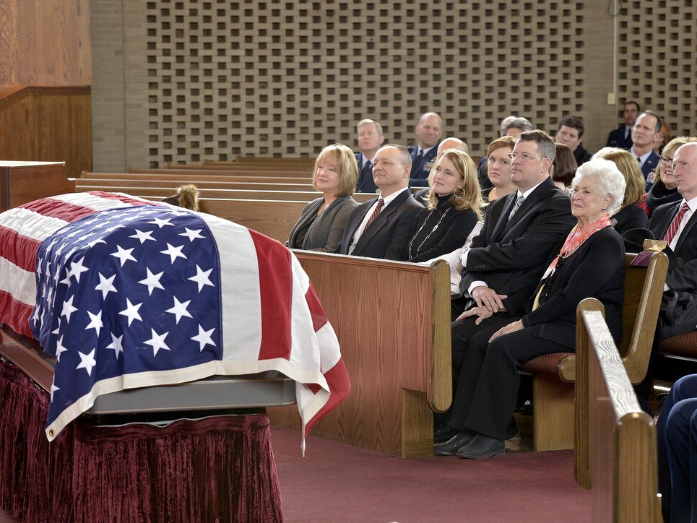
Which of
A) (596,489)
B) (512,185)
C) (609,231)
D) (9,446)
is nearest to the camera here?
(596,489)

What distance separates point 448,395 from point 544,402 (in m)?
0.71

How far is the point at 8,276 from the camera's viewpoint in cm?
700

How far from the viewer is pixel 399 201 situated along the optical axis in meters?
10.4

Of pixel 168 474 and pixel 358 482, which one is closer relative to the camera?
pixel 168 474

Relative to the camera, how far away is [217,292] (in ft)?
19.2

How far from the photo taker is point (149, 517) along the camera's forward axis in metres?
6.01

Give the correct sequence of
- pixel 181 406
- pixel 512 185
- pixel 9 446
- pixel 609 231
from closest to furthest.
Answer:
pixel 181 406 < pixel 9 446 < pixel 609 231 < pixel 512 185

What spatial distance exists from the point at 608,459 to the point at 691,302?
17.5 feet

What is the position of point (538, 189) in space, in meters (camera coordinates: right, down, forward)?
(0.90, -0.34, 9.48)

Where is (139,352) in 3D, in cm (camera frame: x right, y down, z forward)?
(-59, 25, 564)

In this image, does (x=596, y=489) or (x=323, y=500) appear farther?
(x=323, y=500)

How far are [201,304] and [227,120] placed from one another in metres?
18.0

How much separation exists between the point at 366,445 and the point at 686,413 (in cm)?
351

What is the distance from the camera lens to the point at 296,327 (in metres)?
6.09

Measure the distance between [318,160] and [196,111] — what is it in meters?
12.8

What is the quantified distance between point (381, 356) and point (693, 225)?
1700 millimetres

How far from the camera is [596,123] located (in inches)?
952

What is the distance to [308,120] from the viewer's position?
2401 cm

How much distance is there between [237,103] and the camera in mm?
23666

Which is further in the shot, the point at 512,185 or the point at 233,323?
the point at 512,185

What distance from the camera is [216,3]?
23.2 metres

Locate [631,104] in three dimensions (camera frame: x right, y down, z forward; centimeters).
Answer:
(320, -177, 2270)
